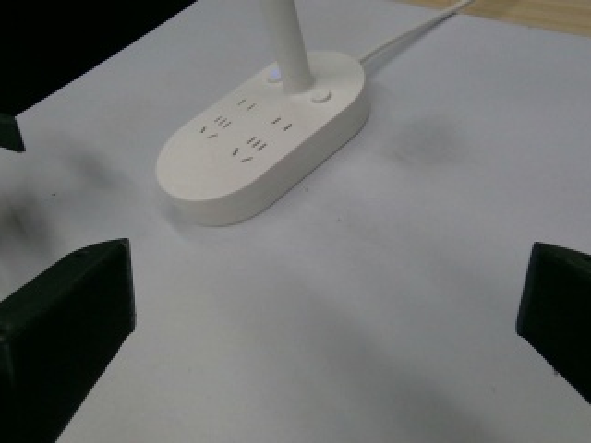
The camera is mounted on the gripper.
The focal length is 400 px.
Operator: What distance is point (74, 137) from the camera at? No need to be exact. Spell it out.
Robot: Forty-one centimetres
Operator: Give me the depth of point (434, 250). No need to be exact. Spell it out.
Robot: Twenty-three centimetres
Operator: is point (274, 76) closer than 50 centimetres to the camera
(Y/N)
Robot: Y
Operator: Estimate the distance from the camera to point (104, 399). No need to be exact. Spell it out.
Robot: Twenty-two centimetres
Operator: Point (222, 364) — depth? No need to be exact. Spell it out.
Robot: Twenty-two centimetres
Operator: Is the gap between the camera and point (167, 87) smaller than 100 centimetres? (Y/N)
Robot: Y
